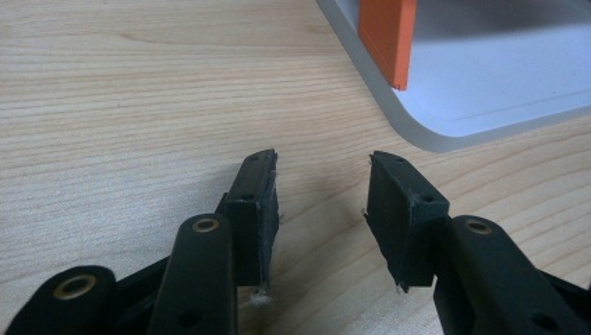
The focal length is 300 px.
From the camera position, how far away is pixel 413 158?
13.4 cm

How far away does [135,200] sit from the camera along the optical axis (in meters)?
0.101

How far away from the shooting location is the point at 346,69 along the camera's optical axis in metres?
0.155

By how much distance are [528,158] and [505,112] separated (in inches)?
1.05

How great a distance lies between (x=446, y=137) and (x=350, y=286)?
2.99 inches

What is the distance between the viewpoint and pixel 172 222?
0.329 feet

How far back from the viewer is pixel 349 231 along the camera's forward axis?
0.111 metres

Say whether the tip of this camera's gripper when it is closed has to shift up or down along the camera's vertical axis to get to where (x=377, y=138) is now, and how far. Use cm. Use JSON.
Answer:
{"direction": "up", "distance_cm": 2.0}

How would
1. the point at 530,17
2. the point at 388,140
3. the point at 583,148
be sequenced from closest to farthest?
the point at 388,140 < the point at 583,148 < the point at 530,17

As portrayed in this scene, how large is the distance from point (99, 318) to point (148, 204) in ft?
0.183

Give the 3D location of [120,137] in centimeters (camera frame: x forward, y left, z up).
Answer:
(11.1, 6.5, 1.1)

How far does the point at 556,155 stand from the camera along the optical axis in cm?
15.4

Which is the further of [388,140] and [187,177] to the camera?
[388,140]

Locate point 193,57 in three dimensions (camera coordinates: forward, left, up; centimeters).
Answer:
(13.7, 4.7, 5.0)

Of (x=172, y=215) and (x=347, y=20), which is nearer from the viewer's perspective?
(x=172, y=215)

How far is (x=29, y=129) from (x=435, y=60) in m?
0.182

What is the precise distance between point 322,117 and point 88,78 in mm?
97

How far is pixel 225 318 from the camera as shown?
0.047 m

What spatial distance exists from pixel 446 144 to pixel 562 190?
0.211ft

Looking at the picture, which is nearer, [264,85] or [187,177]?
[187,177]

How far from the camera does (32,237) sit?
90 mm

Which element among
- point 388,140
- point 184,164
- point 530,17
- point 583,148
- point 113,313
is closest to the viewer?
point 113,313

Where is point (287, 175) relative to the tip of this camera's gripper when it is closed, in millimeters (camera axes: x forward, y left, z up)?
(4, 13, 5)

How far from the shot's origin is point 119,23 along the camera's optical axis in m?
0.139

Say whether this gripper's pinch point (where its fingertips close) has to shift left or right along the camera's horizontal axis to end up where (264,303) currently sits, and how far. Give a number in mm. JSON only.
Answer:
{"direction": "left", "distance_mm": 19}

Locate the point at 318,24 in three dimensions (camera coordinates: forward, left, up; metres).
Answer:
(0.168, -0.013, 0.080)

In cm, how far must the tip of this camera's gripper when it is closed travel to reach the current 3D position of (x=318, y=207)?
0.7
